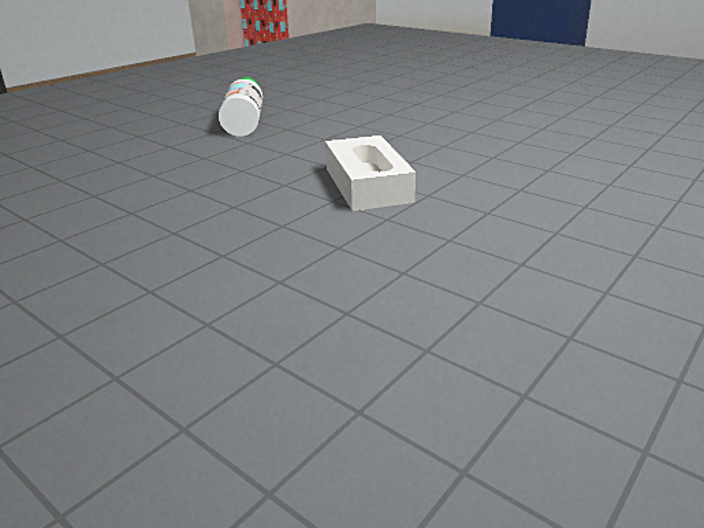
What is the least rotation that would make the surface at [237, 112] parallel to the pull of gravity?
0°
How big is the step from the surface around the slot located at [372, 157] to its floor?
1.7 centimeters
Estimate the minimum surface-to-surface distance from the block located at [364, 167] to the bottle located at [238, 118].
13.3 centimeters
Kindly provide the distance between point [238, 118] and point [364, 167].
22.3 centimeters
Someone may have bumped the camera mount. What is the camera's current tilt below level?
30°
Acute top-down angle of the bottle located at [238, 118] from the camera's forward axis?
4°
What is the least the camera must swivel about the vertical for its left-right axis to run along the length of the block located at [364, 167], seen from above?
76°
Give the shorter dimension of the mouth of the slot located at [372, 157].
2.3 centimeters
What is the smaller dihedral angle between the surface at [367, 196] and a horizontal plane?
90°
